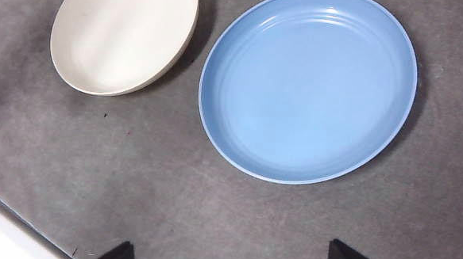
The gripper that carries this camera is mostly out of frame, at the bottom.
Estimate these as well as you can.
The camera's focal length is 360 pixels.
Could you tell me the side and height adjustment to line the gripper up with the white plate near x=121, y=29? left by 5.3 inches, then up by 2.7 inches
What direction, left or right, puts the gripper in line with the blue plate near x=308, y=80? right
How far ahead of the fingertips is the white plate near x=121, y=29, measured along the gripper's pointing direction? about 14.5 inches
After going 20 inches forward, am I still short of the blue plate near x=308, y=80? no
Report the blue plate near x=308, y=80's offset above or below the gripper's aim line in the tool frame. up by 1.0 inches
